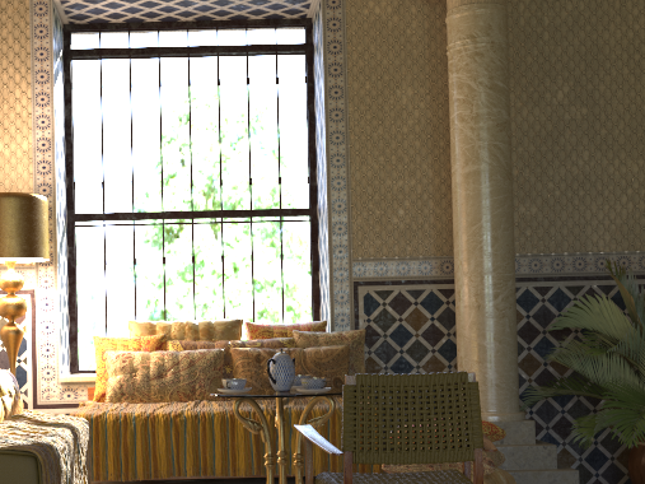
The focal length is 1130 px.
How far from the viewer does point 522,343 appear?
11896 mm

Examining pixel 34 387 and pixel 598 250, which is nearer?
pixel 34 387

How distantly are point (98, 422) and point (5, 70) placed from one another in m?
3.93

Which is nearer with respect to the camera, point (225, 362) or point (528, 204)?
point (225, 362)

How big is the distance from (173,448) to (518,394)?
11.1ft

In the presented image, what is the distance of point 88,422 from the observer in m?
9.57

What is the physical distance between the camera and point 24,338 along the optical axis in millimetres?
11341

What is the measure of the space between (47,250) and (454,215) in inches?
156

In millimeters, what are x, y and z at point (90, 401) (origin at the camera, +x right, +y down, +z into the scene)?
(-2267, 1565, 10835)

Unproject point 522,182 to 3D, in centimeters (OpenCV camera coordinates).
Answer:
(205, -60, 1205)

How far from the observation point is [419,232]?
468 inches

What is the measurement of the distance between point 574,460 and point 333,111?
437 centimetres

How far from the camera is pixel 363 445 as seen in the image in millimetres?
5210

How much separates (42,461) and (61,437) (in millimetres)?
1070

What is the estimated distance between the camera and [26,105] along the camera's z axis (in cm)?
1154

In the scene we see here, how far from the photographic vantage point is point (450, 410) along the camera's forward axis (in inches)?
207

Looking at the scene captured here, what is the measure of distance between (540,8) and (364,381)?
311 inches

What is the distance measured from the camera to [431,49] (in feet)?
39.6

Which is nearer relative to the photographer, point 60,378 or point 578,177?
point 60,378

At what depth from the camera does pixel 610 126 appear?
40.0 feet

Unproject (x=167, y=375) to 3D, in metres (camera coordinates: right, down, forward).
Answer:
(-1.49, 1.28, 10.70)
